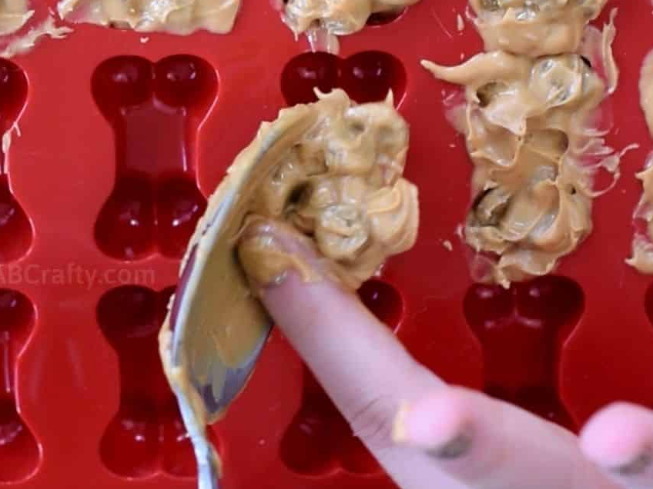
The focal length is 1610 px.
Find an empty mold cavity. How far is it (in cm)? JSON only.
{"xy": [152, 152], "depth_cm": 36.4}
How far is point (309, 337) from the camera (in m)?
0.328
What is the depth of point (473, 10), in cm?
34.7
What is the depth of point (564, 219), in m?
0.350
